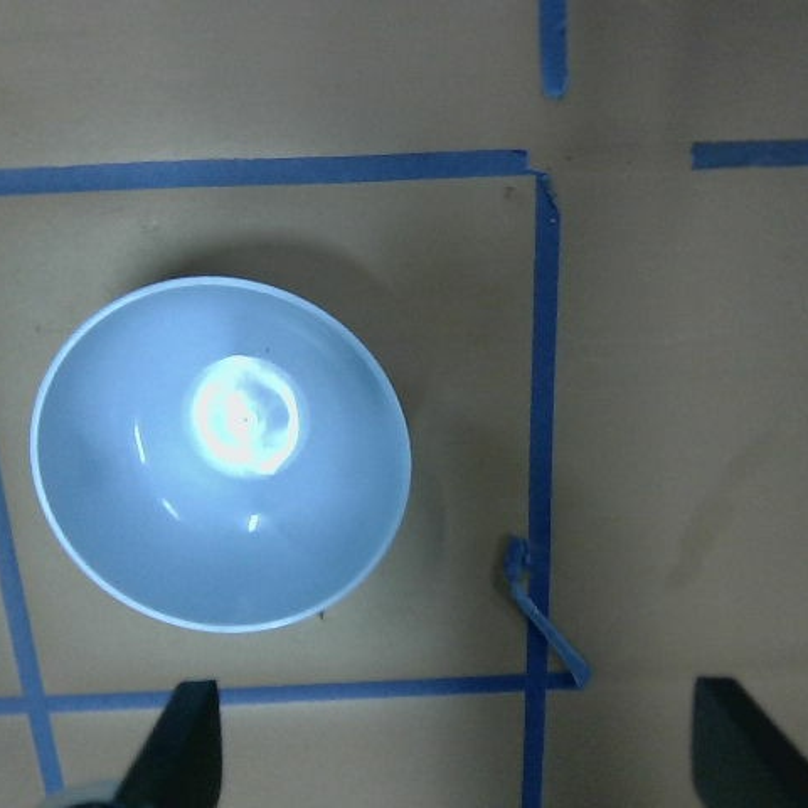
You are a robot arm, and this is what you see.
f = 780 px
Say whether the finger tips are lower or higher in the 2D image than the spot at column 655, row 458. Lower.
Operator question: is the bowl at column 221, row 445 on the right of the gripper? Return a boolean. False
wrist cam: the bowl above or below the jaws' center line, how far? 0.023 m up.
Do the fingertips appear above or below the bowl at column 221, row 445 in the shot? Below.
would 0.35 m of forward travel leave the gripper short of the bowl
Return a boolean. False
